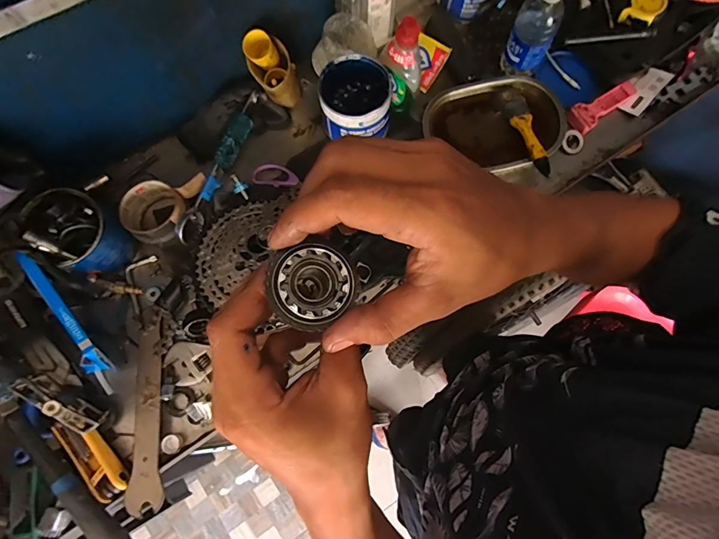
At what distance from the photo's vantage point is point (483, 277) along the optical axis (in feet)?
0.687

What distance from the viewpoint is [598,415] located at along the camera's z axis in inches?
10.08

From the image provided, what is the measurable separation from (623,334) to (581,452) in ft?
0.461

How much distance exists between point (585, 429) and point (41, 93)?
2.119 feet

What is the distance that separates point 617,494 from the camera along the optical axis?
8.24 inches

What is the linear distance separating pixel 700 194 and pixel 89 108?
137.6cm

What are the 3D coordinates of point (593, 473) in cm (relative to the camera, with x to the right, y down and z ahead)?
(13.8, 11.9, 23.1)

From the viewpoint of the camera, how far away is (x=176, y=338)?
0.583 metres

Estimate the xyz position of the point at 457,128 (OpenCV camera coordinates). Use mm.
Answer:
(159, -228, 645)

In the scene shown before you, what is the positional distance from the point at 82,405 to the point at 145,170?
1.135 ft

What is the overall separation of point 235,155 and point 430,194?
51.4cm

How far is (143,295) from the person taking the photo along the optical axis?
1.967 ft

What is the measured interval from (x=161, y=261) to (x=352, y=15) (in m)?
0.452

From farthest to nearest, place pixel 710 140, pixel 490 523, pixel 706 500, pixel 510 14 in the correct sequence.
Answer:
1. pixel 710 140
2. pixel 510 14
3. pixel 490 523
4. pixel 706 500

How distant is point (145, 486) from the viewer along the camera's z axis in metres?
0.538

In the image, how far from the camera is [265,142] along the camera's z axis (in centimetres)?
66.1

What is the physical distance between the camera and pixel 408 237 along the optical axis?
0.616ft

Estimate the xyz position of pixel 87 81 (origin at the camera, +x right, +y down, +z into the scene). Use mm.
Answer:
(-328, -229, 515)

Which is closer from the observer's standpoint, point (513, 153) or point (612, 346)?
point (612, 346)

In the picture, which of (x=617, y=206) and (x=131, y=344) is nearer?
(x=617, y=206)

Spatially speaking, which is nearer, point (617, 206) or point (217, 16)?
point (617, 206)

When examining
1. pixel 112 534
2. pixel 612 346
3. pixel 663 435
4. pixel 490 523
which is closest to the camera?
pixel 663 435

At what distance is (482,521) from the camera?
29.5 cm
